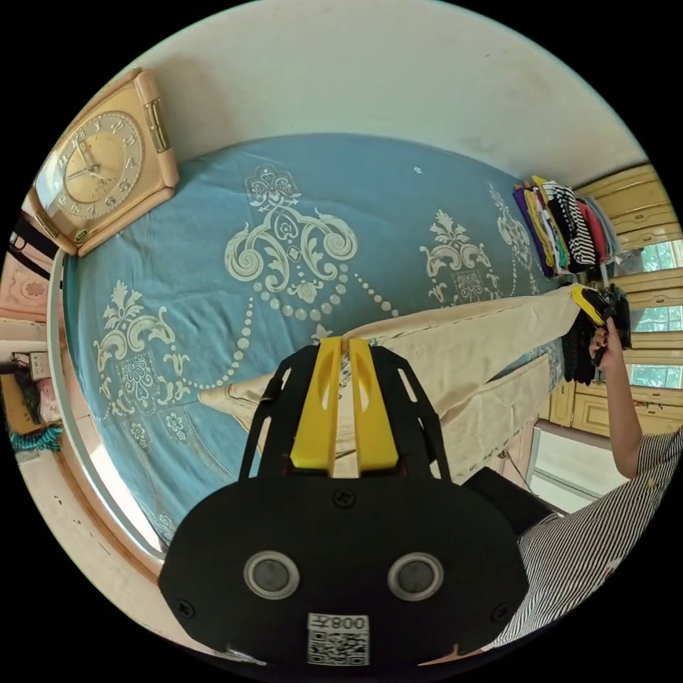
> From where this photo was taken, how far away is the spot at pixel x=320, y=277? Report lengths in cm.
41.4 cm.
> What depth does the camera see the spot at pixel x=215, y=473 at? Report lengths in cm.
35.7 cm.
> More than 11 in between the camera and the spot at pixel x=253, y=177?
Yes.
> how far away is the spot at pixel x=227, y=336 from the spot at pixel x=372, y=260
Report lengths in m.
0.364 m.
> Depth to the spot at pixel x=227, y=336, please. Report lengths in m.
0.371 m.
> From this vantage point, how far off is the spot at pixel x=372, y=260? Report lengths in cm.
44.0 cm.
